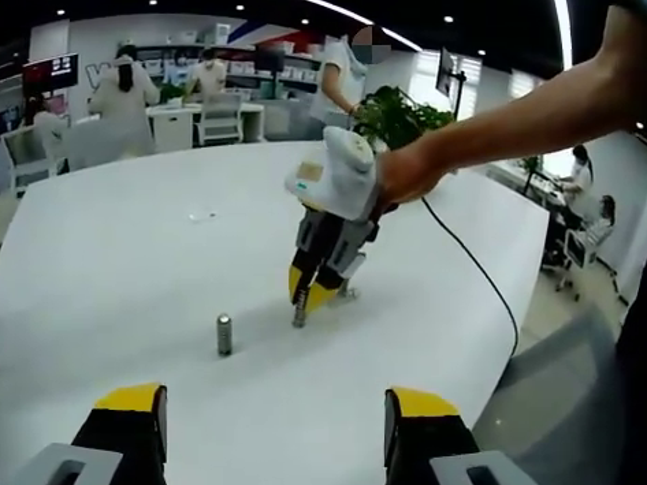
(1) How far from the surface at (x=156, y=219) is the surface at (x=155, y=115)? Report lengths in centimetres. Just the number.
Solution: 255.5
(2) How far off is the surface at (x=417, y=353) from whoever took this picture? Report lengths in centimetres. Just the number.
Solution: 34.8
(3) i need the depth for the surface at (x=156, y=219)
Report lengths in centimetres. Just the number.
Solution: 52.4
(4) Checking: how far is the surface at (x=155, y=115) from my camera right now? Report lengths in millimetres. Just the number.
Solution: 2336
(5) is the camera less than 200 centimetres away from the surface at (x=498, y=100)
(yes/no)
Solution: no
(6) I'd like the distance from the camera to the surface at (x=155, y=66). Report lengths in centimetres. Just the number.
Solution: 398.3
